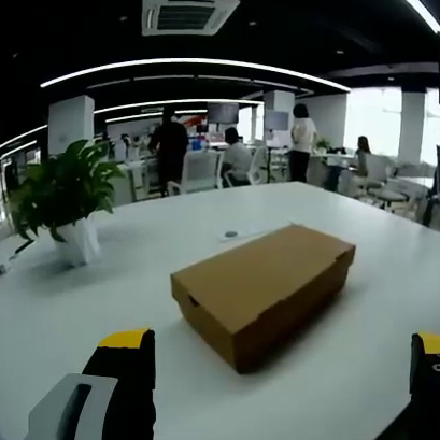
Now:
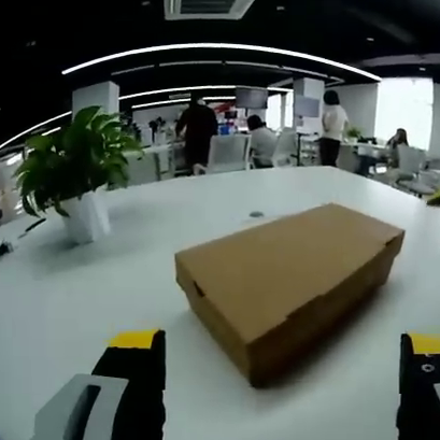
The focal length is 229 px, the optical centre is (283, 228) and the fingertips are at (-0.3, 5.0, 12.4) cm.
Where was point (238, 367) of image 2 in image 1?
[225, 359]
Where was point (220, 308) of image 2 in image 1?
[209, 310]
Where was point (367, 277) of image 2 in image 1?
[323, 284]
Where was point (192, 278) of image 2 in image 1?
[187, 292]
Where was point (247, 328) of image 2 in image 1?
[232, 322]
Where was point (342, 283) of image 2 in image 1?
[300, 290]
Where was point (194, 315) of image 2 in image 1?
[186, 322]
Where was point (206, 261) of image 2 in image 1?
[197, 279]
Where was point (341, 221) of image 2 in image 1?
[302, 240]
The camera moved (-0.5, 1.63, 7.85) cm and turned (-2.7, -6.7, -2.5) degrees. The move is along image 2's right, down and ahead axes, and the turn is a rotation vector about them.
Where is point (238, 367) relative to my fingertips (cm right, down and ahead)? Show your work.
Match in image 1: (225, 359)
Lens distortion: too large to triangulate
Depth by eye ≈ 20.3 cm
Right of the camera ≈ -4.7 cm
Down from the camera ≈ 14.5 cm
Offset = (right, down, depth) - fingertips = (-4.7, 14.5, 20.3) - (-0.3, 5.0, 12.4) = (-4.4, 9.5, 7.9) cm
Would the fingertips close on that exact spot? no
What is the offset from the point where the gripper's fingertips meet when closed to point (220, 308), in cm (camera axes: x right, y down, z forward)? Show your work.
Match in image 1: (209, 310)
Lens distortion: too large to triangulate
Depth by eye ≈ 18.2 cm
Right of the camera ≈ -5.5 cm
Down from the camera ≈ 6.9 cm
Offset = (right, down, depth) - fingertips = (-5.5, 6.9, 18.2) - (-0.3, 5.0, 12.4) = (-5.2, 1.9, 5.8) cm
Would the fingertips close on that exact spot? no
